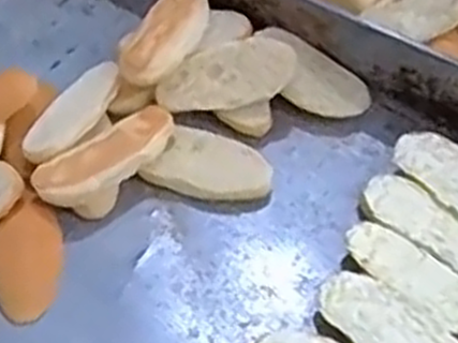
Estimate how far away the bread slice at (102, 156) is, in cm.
52.4
